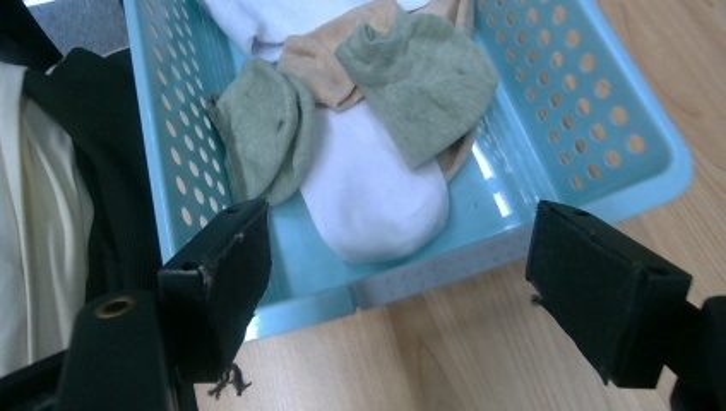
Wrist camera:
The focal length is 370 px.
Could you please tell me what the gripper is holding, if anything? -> The gripper's jaws are open and have nothing between them but a view of the basket's near edge, so it doesn't appear to be holding anything.
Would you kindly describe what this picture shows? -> Black gripper jaws are open in front of a light blue plastic basket of green, white and tan socks on a wood-look surface, with dark and cream fabric at the left.
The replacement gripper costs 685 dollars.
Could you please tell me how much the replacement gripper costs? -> 685 dollars
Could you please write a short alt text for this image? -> Open black gripper jaws near a blue basket containing folded socks.
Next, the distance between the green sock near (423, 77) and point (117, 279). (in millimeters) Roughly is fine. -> about 228 millimetres
